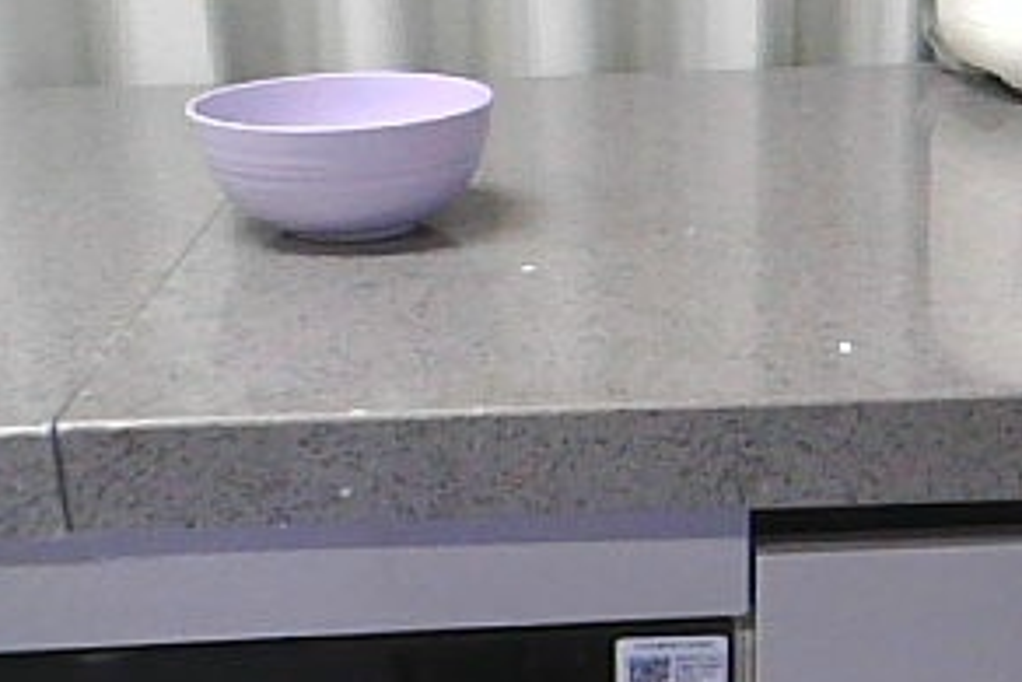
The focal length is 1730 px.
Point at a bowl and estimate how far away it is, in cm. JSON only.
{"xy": [341, 159], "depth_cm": 70.7}
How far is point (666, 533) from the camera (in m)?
0.591
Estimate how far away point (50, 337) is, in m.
0.642
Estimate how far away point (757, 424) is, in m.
0.566
